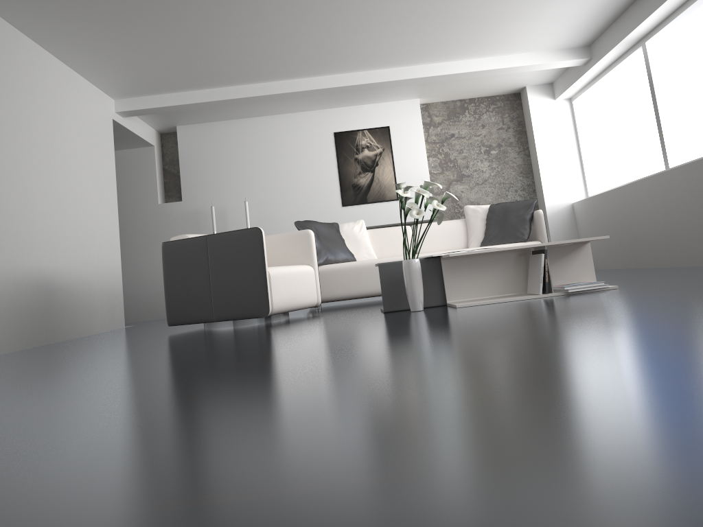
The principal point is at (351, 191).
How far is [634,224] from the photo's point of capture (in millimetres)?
6231

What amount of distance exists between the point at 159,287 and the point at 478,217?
423 cm

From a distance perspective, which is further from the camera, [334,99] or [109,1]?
[334,99]

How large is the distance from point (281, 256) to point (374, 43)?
2.43m

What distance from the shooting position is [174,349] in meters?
2.91

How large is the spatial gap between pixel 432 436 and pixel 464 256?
3.01 meters

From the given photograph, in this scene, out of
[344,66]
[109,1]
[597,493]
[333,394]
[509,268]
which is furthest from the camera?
[344,66]

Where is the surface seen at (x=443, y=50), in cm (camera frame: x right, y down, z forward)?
(97, -149, 640)

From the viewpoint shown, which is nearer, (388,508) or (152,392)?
(388,508)

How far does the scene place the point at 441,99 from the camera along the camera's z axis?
27.2ft

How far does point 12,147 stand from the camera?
4560 mm

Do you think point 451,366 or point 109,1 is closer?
point 451,366

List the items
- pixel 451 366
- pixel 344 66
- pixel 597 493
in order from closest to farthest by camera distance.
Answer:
pixel 597 493 → pixel 451 366 → pixel 344 66

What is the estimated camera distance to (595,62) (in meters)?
6.70

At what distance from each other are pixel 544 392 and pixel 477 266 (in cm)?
278

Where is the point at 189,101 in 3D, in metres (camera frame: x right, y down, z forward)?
(-1.80, -1.00, 6.74)

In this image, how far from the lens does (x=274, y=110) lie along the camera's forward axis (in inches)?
309

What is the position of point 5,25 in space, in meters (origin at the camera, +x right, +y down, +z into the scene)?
(-2.67, -1.28, 4.66)

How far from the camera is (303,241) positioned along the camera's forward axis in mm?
4749

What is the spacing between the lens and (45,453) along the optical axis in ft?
3.51

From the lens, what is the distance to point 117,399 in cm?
158

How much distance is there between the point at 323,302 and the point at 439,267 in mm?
1738

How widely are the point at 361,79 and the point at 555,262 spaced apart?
11.7 feet
